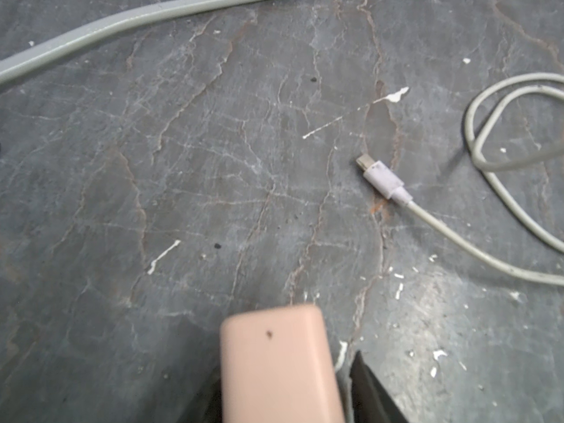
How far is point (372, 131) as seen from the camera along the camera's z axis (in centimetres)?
14.4

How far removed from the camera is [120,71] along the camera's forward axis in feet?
0.47

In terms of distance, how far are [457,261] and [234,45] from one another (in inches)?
5.76

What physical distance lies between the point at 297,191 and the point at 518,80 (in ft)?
0.48

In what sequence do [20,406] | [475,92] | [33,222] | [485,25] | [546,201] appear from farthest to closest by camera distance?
[485,25] → [475,92] → [546,201] → [33,222] → [20,406]

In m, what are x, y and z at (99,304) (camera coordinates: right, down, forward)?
(-0.063, 0.030, 0.105)

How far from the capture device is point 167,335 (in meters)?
0.10

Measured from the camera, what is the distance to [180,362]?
101 mm

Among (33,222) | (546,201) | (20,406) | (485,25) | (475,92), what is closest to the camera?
(20,406)

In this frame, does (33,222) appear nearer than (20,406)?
No

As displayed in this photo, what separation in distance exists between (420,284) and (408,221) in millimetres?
25

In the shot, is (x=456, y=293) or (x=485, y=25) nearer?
(x=456, y=293)

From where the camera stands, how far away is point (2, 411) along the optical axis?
9.2 cm

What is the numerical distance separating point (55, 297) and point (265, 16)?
0.16 m

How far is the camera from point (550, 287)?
12.2cm

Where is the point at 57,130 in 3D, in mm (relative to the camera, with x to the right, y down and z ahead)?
(-95, -32, 129)

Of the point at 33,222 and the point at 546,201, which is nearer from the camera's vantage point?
the point at 33,222

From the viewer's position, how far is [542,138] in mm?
152

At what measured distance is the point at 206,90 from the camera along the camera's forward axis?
0.14m

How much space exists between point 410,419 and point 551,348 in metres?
0.07

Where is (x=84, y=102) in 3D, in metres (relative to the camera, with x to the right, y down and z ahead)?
(-0.089, -0.046, 0.136)

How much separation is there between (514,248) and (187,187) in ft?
0.47

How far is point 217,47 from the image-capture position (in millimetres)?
155
